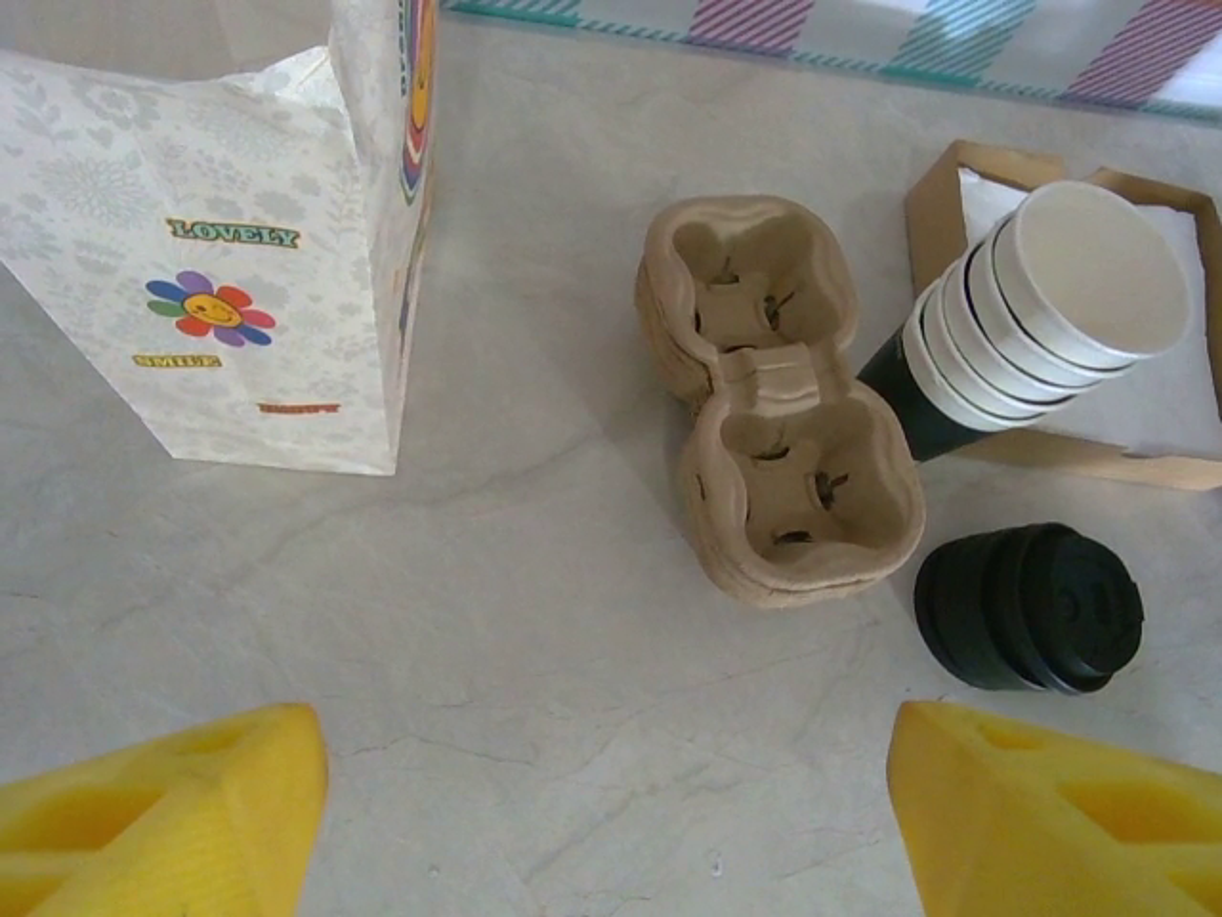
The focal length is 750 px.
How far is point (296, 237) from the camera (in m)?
0.215
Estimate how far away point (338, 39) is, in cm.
16.3
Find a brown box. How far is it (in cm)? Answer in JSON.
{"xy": [936, 201], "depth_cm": 51.4}
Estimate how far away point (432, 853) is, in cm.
34.5
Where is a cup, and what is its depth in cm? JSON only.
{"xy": [1093, 285], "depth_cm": 31.3}
